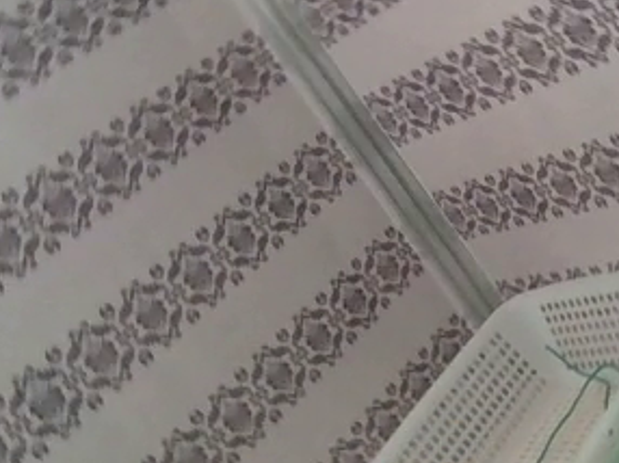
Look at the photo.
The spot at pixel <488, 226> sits 36.8 in from the camera.
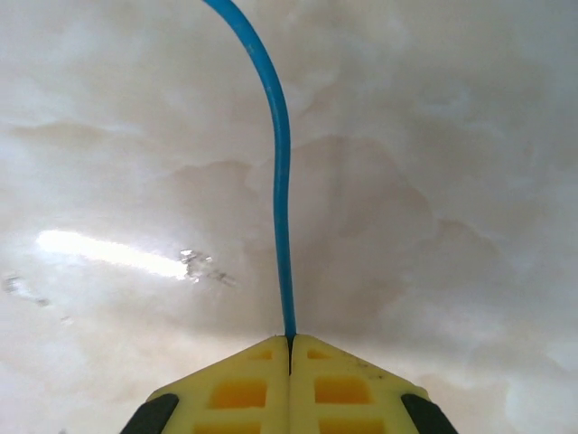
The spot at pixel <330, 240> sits 3.7 in from the camera.
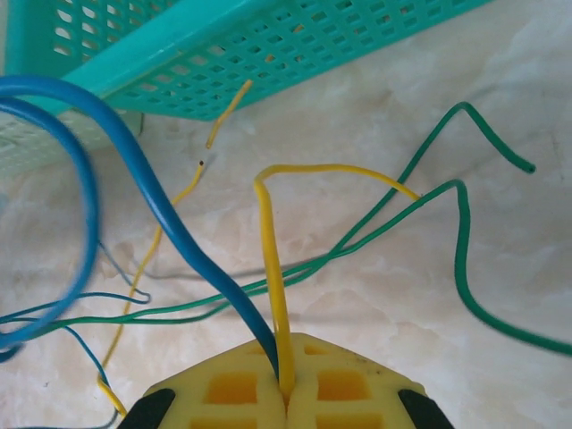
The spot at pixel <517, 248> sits 5.8 in from the camera.
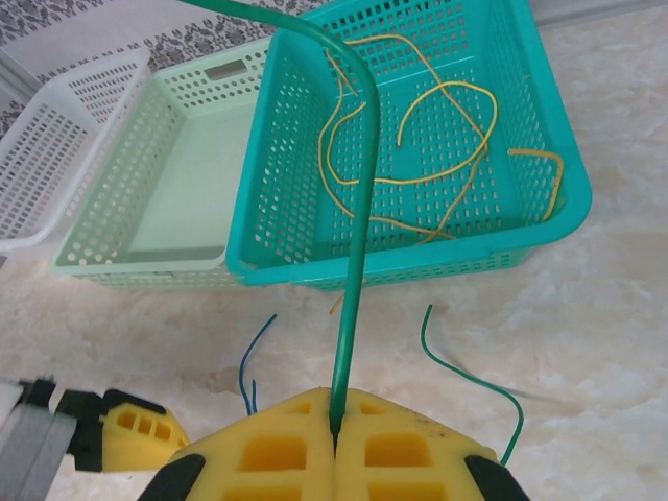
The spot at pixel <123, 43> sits 25.3 in from the camera.
